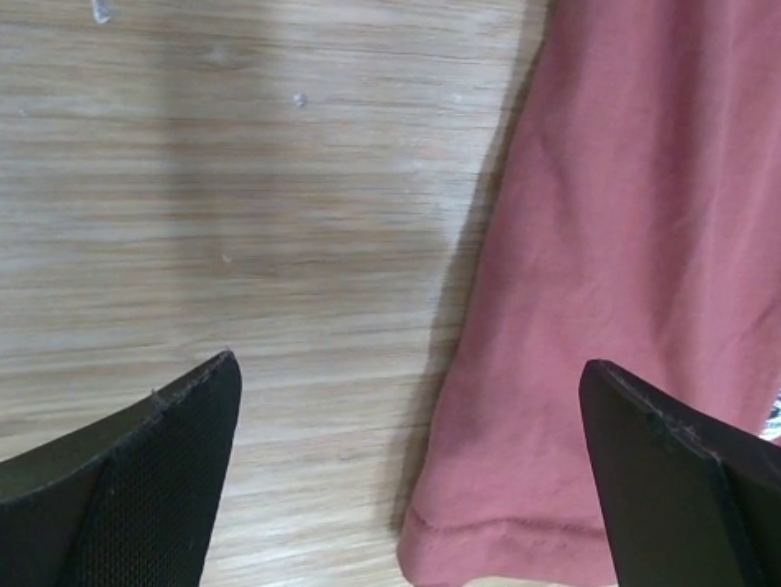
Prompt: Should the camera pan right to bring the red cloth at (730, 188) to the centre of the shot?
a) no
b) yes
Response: b

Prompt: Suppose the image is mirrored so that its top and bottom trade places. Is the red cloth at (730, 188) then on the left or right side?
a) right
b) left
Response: a

